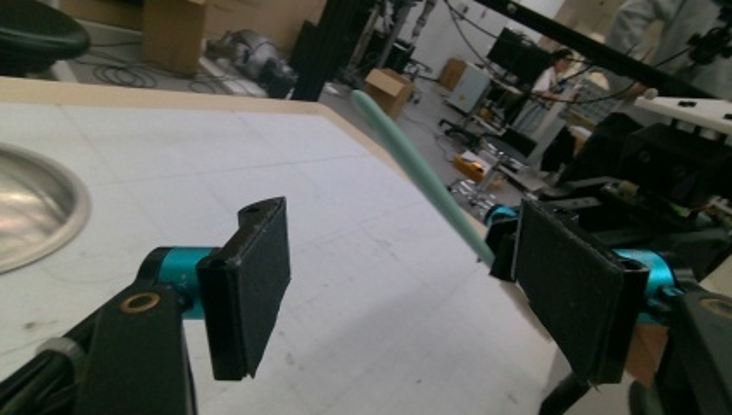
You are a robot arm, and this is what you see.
distance from camera to point 71,312 (millimeters)	217
nearest to cam (point 239,184|point 130,57)	point 239,184
distance from camera to point 56,168 (millimeters)	294
estimated depth of point 644,82 (millimeters)	885
